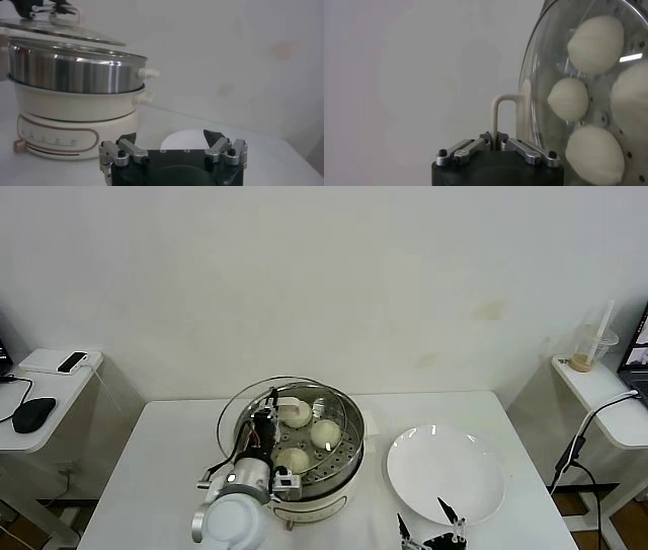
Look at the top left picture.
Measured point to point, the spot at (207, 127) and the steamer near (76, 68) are 0.49m apart.
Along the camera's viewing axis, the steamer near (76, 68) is 0.29m out.
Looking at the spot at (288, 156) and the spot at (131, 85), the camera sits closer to the spot at (131, 85).
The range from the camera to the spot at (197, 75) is 0.67m.
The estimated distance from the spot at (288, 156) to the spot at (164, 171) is 0.55m.
